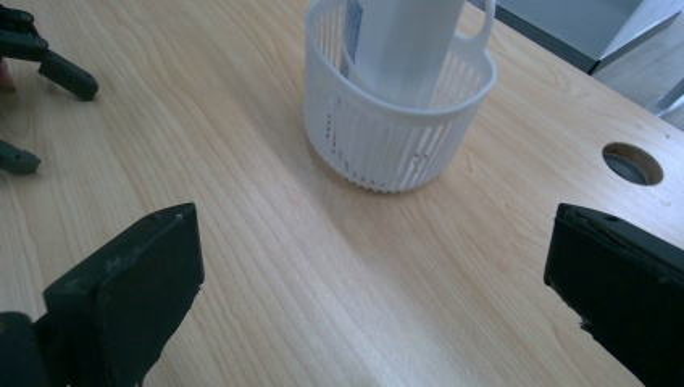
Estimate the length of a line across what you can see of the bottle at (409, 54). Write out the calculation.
Actual size ≈ 6.0 cm
Edge pixels: (346, 54), (446, 54)
Apparent size = 446 - 346 = 100 px
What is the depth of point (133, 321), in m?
0.061
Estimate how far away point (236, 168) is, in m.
0.270
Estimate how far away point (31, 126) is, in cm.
28.1
